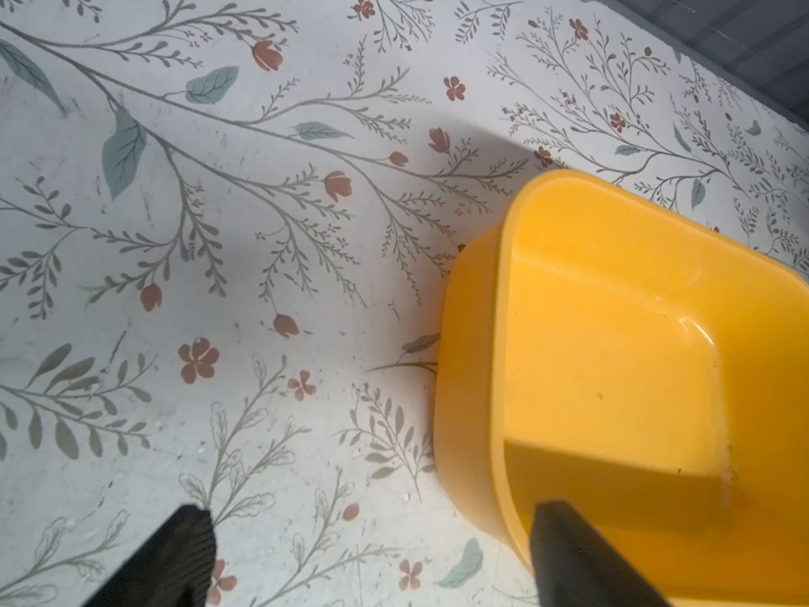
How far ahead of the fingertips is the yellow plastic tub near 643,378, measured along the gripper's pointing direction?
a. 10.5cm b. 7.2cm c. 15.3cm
c
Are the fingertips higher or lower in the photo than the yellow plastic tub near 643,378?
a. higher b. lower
b
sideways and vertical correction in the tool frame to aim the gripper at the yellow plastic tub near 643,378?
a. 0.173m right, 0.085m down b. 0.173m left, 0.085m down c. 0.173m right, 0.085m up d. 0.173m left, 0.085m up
a
